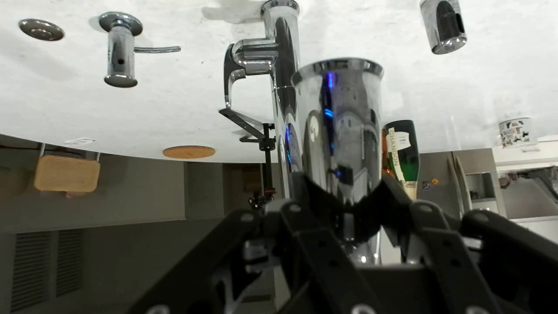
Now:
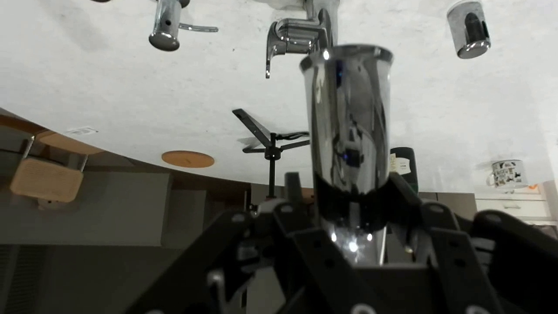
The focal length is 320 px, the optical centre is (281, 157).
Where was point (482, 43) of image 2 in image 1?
[457, 39]
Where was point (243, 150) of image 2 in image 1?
[240, 139]
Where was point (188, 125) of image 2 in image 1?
[179, 126]
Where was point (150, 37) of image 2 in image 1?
[105, 79]
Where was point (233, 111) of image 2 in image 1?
[220, 111]
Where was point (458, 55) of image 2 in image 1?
[433, 51]
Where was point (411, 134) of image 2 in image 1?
[408, 107]
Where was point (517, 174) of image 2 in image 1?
[525, 133]
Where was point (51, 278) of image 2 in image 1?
[91, 257]
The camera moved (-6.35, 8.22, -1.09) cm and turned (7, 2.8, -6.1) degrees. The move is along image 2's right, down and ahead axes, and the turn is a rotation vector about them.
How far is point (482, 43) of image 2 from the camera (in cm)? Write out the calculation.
Match in image 1: (457, 39)
Lens distortion: small
With the camera's turn undone = (457, 39) rotated by (-7, -2.8, 6.1) degrees = (441, 101)
Disparity in y = 101 - 43 = 58 px
Pixels from centre = 101 - 157 = -56 px
Depth = (focal length * move down - pixels from centre * move ahead) / disparity = (320 * 8.22 - (-56) * (-1.09)) / 58 = (2630.4 - 61.04) / 58 = 2569.36 / 58 = 44.3 cm
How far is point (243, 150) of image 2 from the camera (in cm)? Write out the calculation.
Match in image 1: (240, 139)
Lens distortion: small
With the camera's turn undone = (240, 139) rotated by (-7, -2.8, 6.1) degrees = (224, 173)
Disparity in y = 173 - 150 = 23 px
Pixels from centre = 173 - 157 = 16 px
Depth = (focal length * move down - pixels from centre * move ahead) / disparity = (320 * 8.22 - 16 * (-1.09)) / 23 = (2630.4 - (-17.44)) / 23 = 2647.84 / 23 = 115.1 cm
